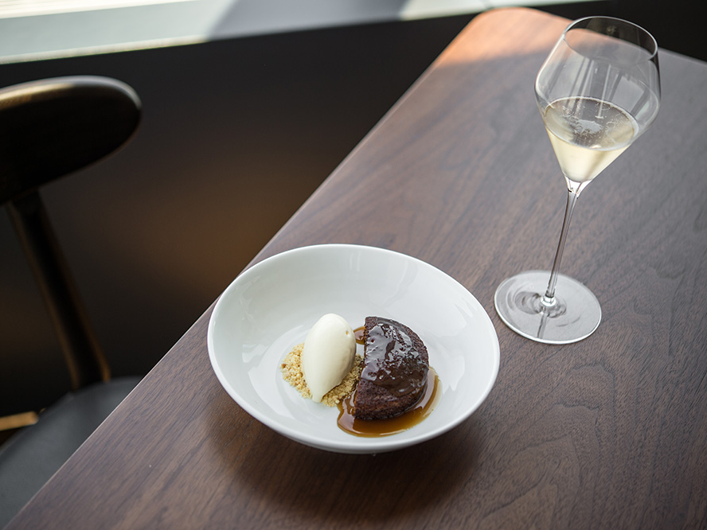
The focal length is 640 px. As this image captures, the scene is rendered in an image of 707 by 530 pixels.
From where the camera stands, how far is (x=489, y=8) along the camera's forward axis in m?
1.60

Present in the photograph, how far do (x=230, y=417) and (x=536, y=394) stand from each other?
0.27m

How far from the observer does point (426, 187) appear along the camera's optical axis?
800mm

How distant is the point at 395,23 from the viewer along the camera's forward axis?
156 centimetres

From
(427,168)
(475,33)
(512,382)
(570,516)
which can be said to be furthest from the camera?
(475,33)

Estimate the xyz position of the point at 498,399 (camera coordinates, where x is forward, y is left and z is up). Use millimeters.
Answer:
(572, -129, -120)

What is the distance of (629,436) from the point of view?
0.55m

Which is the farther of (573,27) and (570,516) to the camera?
(573,27)

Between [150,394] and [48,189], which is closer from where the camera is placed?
[150,394]

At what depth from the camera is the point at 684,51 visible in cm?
204

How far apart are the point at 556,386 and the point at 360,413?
19 cm

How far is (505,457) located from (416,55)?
1312 millimetres

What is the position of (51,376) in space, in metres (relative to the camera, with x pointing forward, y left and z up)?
(1.60, 0.76, -0.28)

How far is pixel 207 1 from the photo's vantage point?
152 centimetres

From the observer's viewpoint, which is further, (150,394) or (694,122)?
(694,122)

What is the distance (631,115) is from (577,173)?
0.22 feet

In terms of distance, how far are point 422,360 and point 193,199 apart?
1192 mm

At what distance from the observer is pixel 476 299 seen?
0.61 m

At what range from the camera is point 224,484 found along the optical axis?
0.49 meters

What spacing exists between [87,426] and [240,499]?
20.2 inches

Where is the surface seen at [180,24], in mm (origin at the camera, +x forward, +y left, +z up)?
(1440, 393, 546)

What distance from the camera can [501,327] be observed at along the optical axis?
25.2 inches

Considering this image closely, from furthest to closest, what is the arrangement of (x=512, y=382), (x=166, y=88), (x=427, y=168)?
(x=166, y=88) → (x=427, y=168) → (x=512, y=382)
